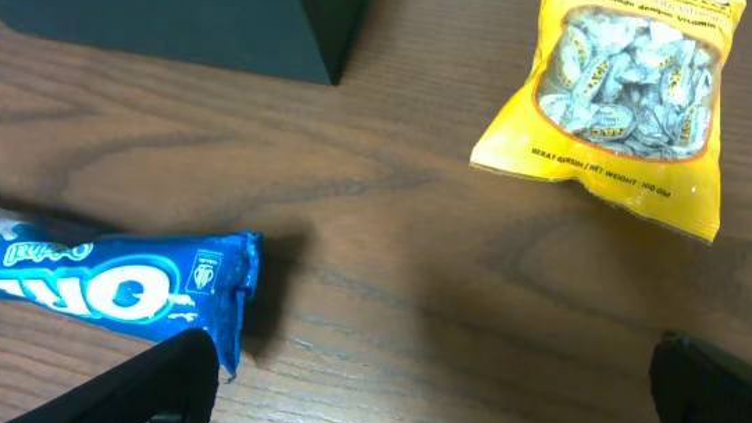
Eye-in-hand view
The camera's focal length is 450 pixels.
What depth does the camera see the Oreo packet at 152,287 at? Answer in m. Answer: 0.169 m
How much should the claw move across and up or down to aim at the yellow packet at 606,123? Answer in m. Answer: right: 0.077 m / up: 0.019 m
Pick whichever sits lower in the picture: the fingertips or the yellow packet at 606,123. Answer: the fingertips
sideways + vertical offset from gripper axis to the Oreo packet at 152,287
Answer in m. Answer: left: 0.105 m / down: 0.029 m
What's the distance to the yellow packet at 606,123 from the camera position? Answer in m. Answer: 0.200 m
